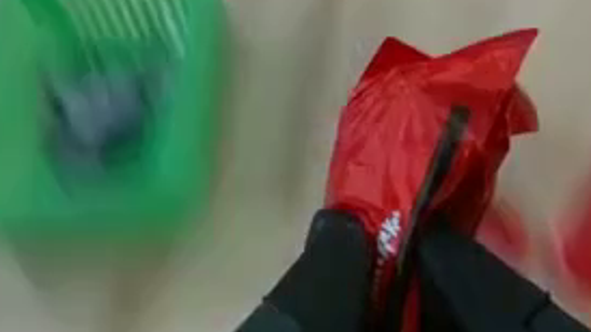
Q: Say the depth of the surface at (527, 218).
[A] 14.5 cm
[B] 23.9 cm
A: B
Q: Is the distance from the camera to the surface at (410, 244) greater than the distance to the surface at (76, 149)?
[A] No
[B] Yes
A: A
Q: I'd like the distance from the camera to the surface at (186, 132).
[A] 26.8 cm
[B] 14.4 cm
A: A
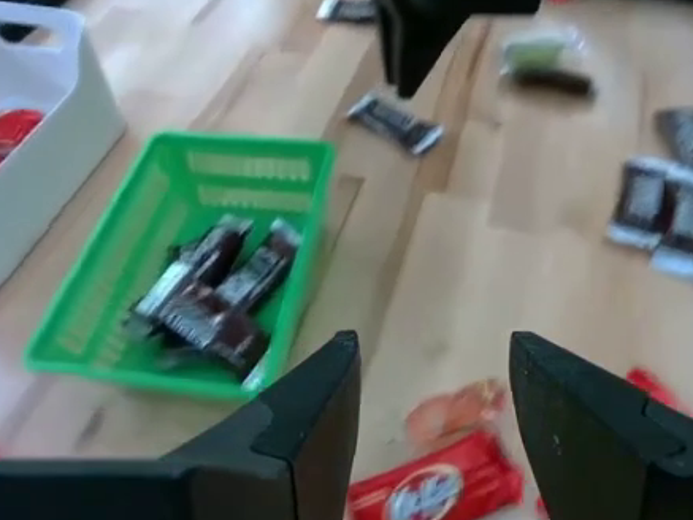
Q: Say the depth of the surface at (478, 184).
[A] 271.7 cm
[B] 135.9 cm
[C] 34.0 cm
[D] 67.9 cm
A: C
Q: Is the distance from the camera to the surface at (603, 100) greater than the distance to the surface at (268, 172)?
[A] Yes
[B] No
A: A
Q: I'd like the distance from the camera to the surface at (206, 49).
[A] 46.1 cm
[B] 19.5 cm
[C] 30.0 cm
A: A
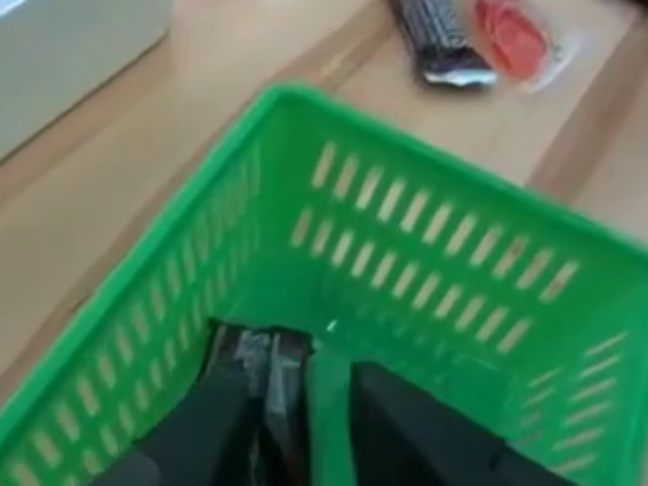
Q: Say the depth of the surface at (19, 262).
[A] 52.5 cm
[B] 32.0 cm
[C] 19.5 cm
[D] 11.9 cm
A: C
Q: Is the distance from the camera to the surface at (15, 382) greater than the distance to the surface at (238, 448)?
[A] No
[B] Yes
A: B
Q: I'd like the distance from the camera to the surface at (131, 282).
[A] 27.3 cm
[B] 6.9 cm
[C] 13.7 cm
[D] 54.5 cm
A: C
